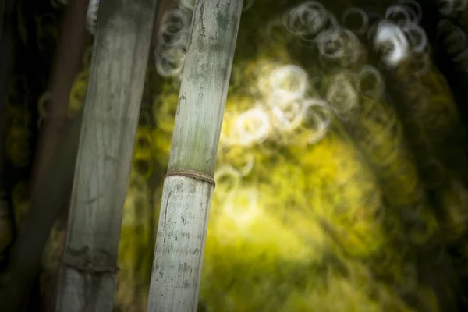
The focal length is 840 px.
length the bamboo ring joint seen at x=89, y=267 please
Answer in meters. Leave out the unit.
0.09
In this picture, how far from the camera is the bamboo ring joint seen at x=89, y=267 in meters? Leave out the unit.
1.30
